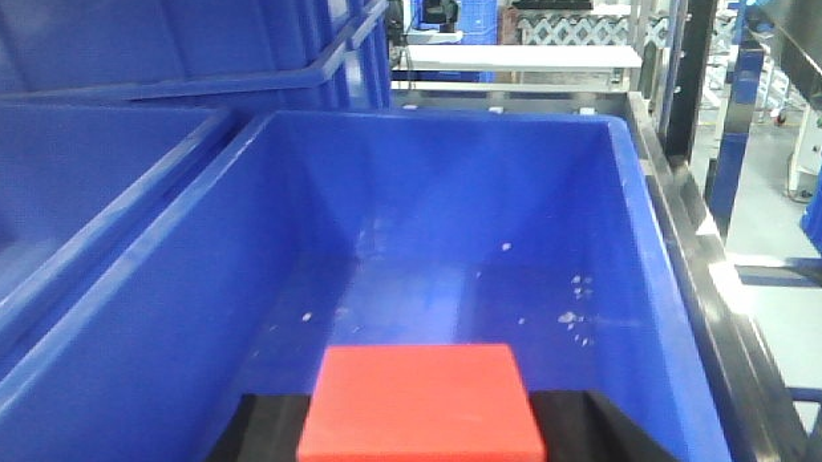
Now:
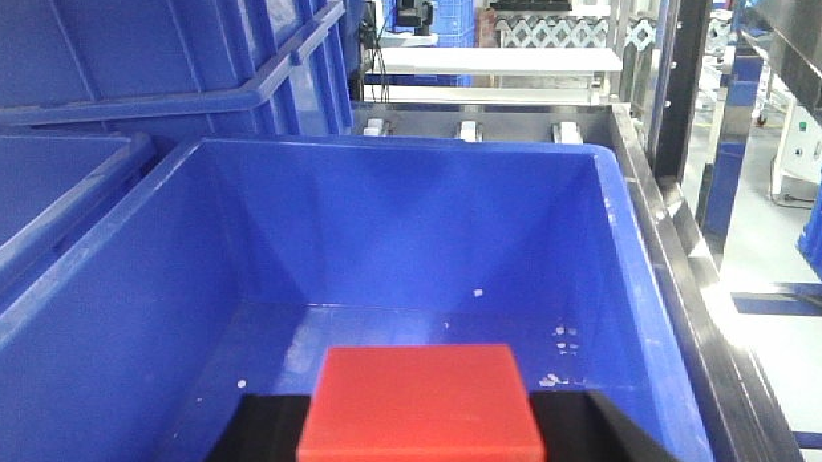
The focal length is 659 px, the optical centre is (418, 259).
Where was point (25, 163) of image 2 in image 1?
[125, 132]
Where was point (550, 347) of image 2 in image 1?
[568, 291]
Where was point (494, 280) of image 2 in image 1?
[520, 235]
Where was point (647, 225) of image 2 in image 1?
[657, 198]
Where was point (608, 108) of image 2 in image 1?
[624, 95]
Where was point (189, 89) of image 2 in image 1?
[264, 69]
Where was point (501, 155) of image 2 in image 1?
[528, 125]
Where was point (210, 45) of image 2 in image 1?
[284, 32]
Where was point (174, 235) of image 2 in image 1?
[255, 189]
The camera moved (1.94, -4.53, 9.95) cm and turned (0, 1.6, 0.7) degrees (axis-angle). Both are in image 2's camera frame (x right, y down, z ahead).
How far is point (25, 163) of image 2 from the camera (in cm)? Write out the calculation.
Same point in image 1: (125, 132)
Lens distortion: small
With the camera's turn undone = (125, 132) rotated by (0, -1.6, -0.7) degrees = (101, 134)
Disparity in x = 101 - 25 = 76 px
Pixels from centre = 101 - 418 = -317 px
Depth = (focal length * move right - pixels from centre * move ahead) / disparity = (659 * 1.94 - (-317) * 9.95) / 76 = (1278.46 - (-3154.15)) / 76 = 4432.61 / 76 = 58.3 cm
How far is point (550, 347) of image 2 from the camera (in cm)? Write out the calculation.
Same point in image 1: (568, 291)
Lens distortion: small
With the camera's turn undone = (568, 291) rotated by (0, -1.6, -0.7) degrees = (549, 289)
Disparity in y = 289 - 347 = -58 px
Pixels from centre = 289 - 259 = 30 px
Depth = (focal length * move down - pixels from centre * move ahead) / disparity = (659 * (-4.53) - 30 * 9.95) / (-58) = (-2985.27 - 298.5) / (-58) = -3283.77 / (-58) = 56.6 cm
